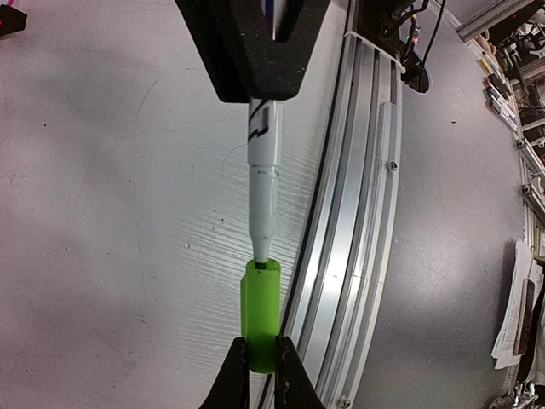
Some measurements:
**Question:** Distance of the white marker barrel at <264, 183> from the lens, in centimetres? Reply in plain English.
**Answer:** Measured from the camera, the white marker barrel at <264, 183> is 8.1 cm away.

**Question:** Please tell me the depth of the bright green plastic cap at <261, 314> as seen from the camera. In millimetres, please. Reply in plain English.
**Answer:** The range from the camera to the bright green plastic cap at <261, 314> is 84 mm.

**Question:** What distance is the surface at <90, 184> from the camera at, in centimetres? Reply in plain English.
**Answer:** The estimated depth of the surface at <90, 184> from the camera is 19.2 cm.

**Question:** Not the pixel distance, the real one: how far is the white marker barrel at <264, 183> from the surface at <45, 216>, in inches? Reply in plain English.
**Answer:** From the white marker barrel at <264, 183> to the surface at <45, 216> it is 7.5 in.

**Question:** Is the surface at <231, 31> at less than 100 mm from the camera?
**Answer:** yes

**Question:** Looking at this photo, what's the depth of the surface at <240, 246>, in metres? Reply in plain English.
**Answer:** The surface at <240, 246> sits 0.228 m from the camera.

